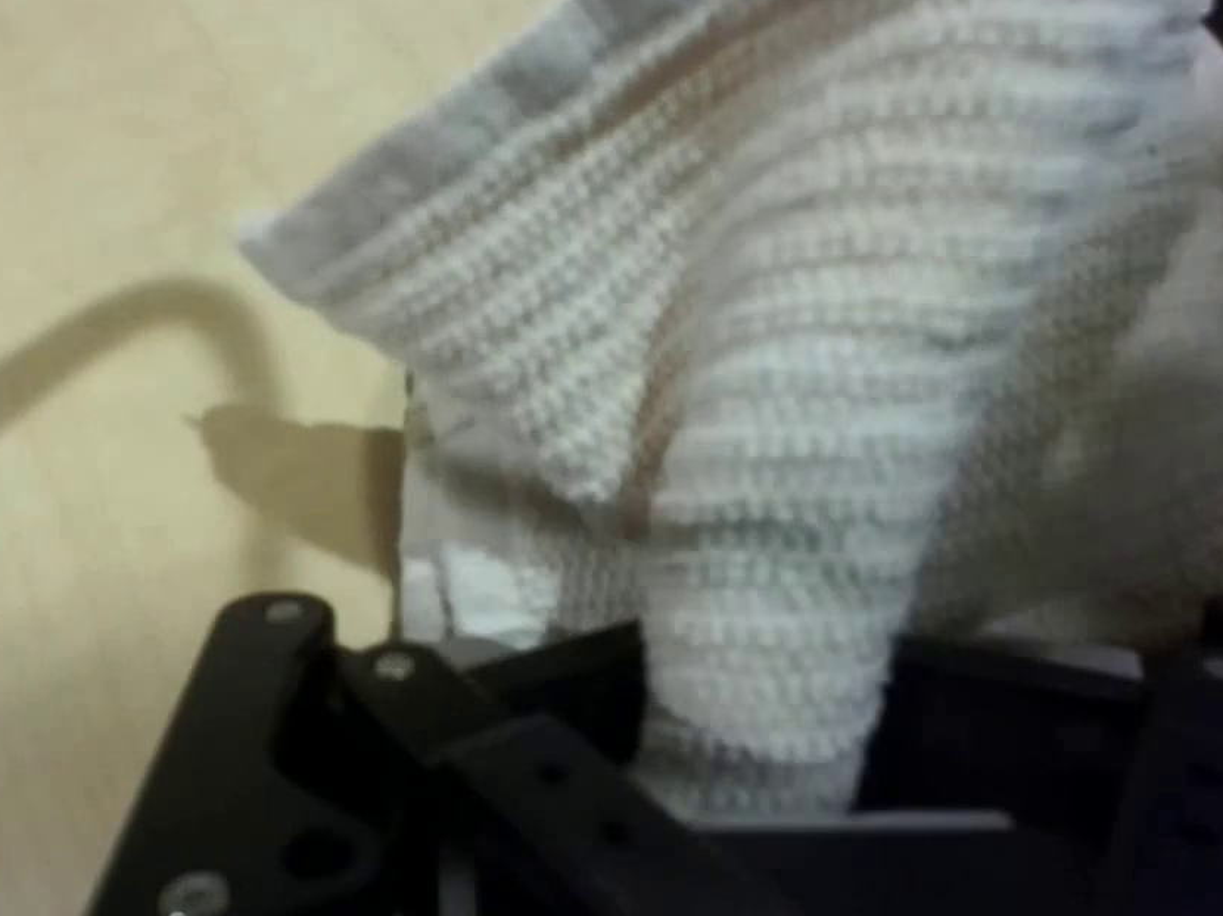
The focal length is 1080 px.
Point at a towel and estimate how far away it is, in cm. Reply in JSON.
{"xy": [787, 261], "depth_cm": 12.0}
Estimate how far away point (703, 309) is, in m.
0.128
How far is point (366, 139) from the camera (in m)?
0.188
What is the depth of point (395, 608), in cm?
15.8
